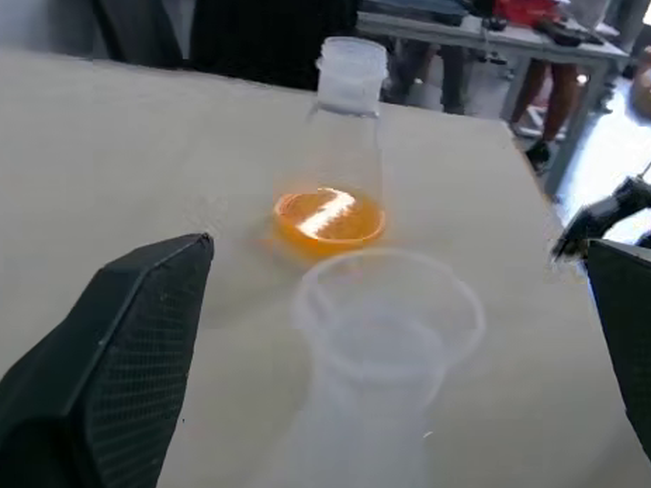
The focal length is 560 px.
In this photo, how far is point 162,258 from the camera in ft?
0.268

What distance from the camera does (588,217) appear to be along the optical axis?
0.290 metres

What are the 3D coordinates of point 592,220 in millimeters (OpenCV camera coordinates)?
(144, -13, 288)

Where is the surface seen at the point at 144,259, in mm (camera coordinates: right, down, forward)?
(-26, 2, 81)

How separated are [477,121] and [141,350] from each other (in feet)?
2.319

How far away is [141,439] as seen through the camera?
72mm

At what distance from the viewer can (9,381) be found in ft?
0.202

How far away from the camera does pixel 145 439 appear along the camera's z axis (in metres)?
0.074

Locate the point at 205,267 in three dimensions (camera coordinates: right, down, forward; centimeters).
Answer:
(-2.1, 0.4, 10.0)

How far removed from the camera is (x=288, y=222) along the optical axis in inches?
16.43

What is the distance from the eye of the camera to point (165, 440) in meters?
0.080

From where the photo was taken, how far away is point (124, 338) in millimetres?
68

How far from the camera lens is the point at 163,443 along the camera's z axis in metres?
0.079

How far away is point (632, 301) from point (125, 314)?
0.073 metres
